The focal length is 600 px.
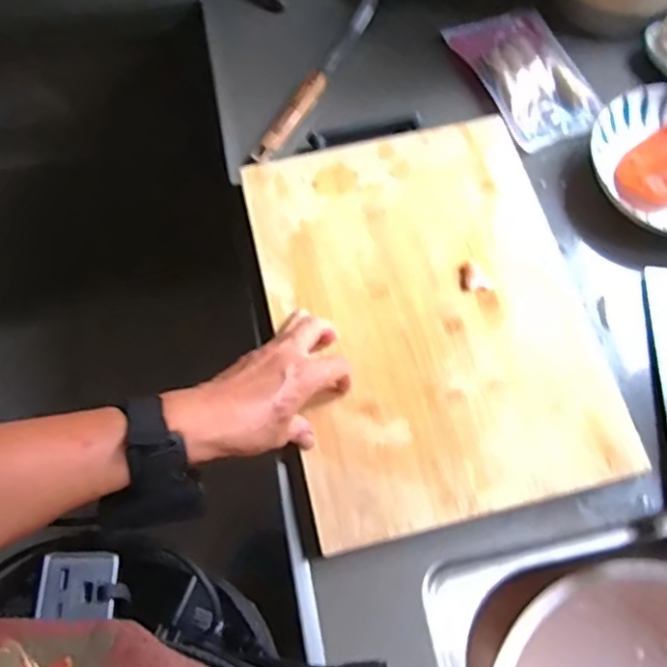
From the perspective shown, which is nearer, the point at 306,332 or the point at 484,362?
the point at 306,332

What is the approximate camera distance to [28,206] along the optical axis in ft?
4.19

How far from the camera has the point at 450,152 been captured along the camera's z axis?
60.6cm

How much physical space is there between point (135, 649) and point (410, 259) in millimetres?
385

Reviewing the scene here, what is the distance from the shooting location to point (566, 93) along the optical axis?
2.131ft

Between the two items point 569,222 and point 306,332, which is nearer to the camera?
point 306,332

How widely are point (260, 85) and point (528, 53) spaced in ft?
1.00

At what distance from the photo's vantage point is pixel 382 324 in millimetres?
539

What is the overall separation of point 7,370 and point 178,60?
84.9cm

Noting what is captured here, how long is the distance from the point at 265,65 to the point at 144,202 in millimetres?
803

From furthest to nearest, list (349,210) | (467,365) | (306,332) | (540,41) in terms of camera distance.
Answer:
(540,41)
(349,210)
(467,365)
(306,332)

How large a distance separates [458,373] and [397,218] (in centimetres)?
16.4

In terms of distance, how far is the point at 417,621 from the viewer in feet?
1.56

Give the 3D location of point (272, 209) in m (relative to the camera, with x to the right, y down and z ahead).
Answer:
(-0.059, -0.121, 0.589)

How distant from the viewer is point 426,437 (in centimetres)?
50.0

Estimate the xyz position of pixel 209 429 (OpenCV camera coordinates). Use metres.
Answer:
(-0.081, 0.063, 0.398)

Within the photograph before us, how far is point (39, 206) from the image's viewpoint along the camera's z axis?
1295mm

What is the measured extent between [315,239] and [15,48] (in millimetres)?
699

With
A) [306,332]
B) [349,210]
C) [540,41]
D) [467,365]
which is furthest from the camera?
[540,41]

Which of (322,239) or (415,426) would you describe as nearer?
(415,426)

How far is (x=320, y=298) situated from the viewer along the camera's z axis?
21.49 inches

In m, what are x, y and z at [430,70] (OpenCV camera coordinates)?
(0.109, -0.297, 0.677)

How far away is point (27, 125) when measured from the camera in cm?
110.6
